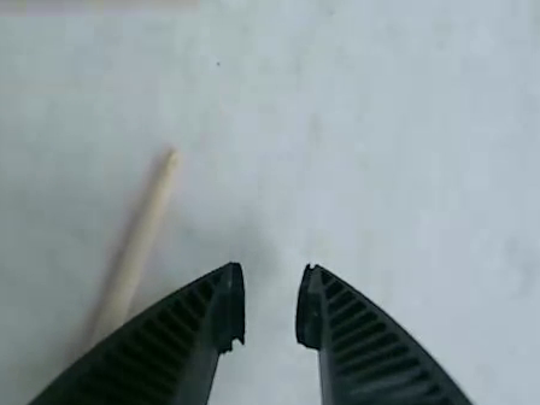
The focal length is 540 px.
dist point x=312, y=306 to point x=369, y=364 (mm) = 24
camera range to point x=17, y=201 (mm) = 145
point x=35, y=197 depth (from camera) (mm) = 147
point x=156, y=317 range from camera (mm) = 109
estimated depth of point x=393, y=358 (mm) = 95
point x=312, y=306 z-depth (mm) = 116
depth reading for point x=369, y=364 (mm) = 94
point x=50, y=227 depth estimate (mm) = 149
